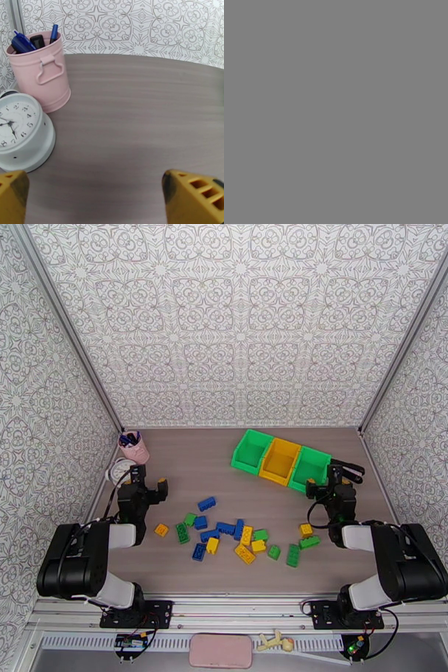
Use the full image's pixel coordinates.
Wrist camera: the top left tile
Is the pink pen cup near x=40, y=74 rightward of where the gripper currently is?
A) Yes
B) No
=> B
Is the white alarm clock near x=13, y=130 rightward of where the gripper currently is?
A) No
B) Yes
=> A
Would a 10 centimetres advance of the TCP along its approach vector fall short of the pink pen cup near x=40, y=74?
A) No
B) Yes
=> B
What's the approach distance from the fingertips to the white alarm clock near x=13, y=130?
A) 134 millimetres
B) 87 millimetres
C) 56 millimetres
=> B
